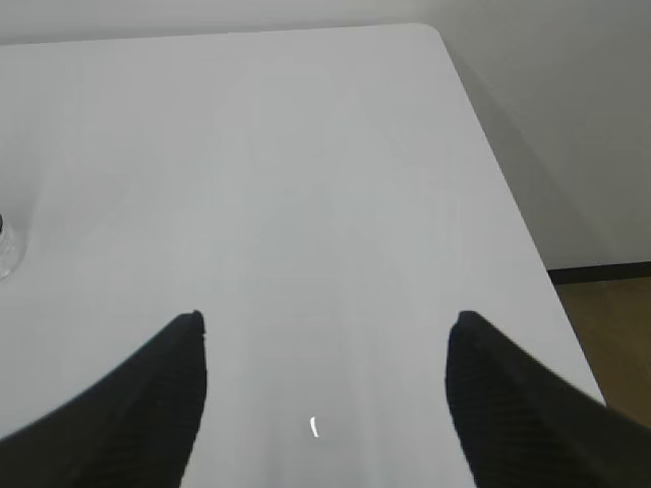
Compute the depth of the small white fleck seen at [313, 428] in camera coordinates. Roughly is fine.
32 centimeters

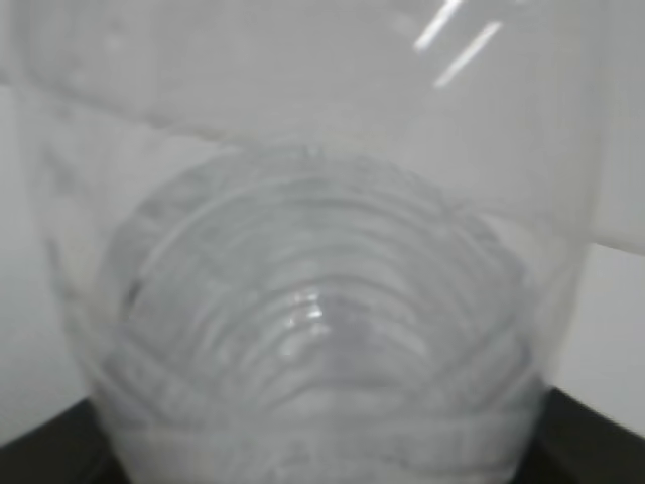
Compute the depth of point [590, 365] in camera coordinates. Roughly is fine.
35 centimeters

